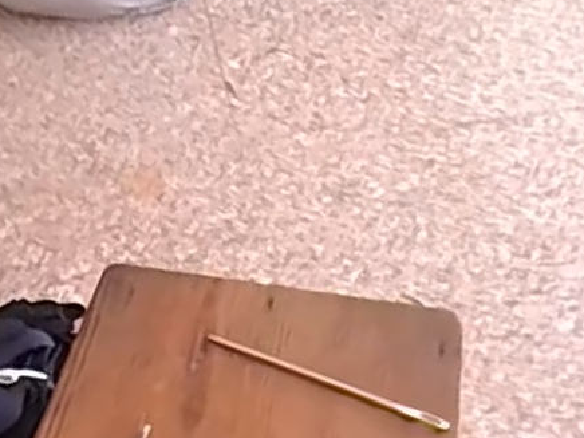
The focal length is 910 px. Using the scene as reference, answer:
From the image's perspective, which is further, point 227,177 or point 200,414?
point 227,177

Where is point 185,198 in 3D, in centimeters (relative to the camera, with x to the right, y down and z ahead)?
(-13.9, -2.6, 118.5)

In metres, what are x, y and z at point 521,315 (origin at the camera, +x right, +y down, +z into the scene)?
(0.268, 0.112, 1.067)

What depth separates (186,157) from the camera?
123.6cm

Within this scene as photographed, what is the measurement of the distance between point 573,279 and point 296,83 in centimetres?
49.0

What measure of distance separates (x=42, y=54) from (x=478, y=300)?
74.3 centimetres

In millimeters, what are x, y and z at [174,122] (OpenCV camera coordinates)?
(-166, -136, 1280)

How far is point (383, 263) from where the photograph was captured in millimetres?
1115

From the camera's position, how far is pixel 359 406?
521 mm

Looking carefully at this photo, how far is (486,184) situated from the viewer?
3.978 ft

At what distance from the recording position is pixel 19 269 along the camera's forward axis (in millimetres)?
1111

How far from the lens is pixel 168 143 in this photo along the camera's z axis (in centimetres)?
125.1

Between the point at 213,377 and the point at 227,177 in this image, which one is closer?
the point at 213,377

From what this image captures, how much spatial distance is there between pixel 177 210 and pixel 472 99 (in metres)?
0.464

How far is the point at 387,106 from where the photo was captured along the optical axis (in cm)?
130.6

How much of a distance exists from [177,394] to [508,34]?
106.6 centimetres

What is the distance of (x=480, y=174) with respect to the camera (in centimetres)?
122.2

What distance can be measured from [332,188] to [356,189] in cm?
3.2

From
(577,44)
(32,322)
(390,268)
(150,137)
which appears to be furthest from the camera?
(577,44)

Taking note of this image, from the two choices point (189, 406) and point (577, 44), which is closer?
point (189, 406)

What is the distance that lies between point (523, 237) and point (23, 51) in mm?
777

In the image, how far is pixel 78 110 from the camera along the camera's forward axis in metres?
1.290

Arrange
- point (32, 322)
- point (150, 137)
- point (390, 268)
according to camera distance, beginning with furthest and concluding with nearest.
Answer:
point (150, 137) > point (390, 268) > point (32, 322)
